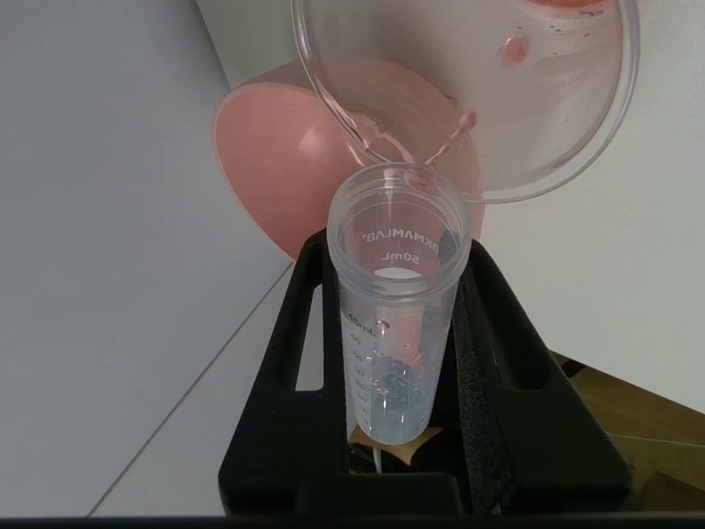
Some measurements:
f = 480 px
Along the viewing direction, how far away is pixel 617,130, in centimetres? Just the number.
20.9
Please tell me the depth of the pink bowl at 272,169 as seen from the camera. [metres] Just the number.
0.285
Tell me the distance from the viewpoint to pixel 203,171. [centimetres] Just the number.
33.7
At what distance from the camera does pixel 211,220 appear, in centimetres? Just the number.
36.1
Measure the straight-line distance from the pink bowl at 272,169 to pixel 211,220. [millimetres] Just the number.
99
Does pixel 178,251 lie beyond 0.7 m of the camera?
no
